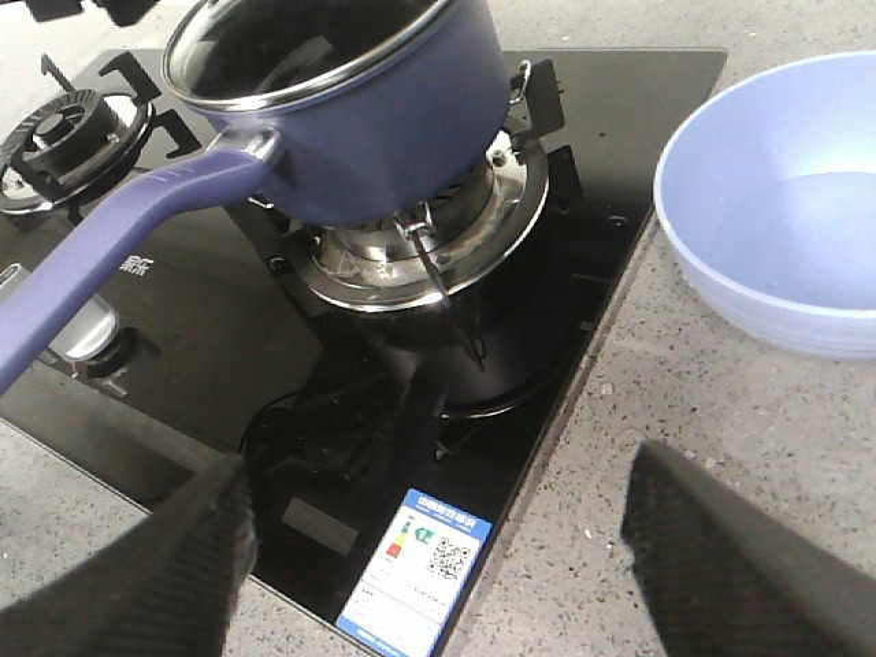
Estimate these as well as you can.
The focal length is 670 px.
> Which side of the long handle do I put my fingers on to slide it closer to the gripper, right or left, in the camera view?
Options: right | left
left
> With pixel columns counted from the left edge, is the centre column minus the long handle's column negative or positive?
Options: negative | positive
positive
